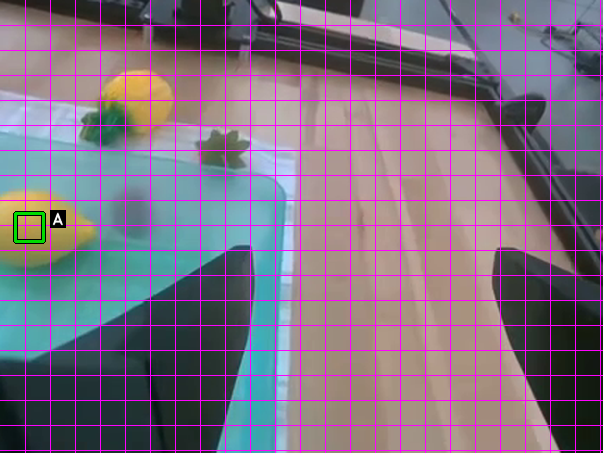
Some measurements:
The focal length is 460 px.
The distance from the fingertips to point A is 22 cm.
